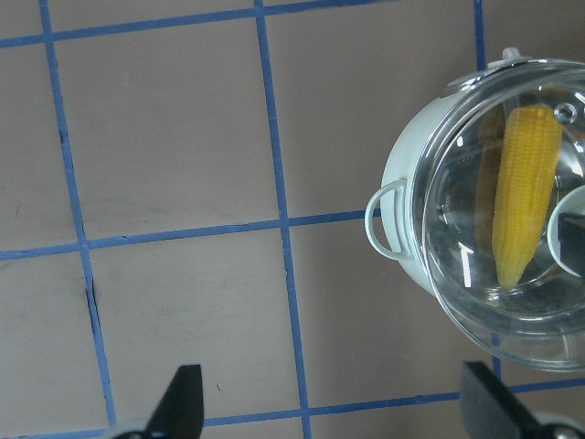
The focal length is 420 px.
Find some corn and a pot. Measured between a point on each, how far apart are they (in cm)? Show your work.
Corn: at (533, 134), depth ≈ 39.3 cm
Pot: at (462, 180), depth ≈ 44.9 cm
Gap in the image plane ≈ 5.9 cm
Depth gap = 44.9 - 39.3 = 5.6 cm
Distance = sqrt(gap in the image plane^2 + depth gap^2) = sqrt(5.9^2 + 5.6^2) = 8.1 cm
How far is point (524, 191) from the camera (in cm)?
39.9
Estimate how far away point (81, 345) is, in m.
0.517
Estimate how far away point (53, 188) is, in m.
0.494
